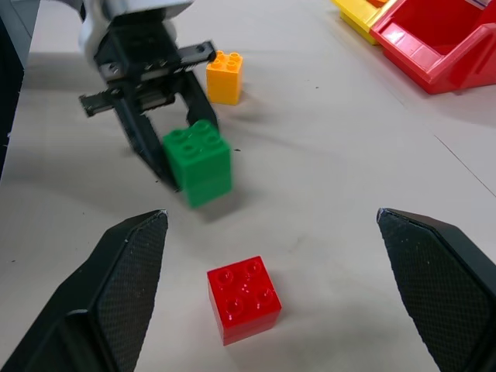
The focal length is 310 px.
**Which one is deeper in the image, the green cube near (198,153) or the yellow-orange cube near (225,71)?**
yellow-orange cube

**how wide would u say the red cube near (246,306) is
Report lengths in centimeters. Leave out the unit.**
3.1

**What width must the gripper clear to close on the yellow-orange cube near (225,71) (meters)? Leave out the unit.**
0.031

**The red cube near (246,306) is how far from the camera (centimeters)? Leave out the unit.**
14.7

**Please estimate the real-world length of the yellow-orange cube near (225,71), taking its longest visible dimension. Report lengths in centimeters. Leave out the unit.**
4.5

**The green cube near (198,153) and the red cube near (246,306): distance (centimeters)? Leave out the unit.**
8.6

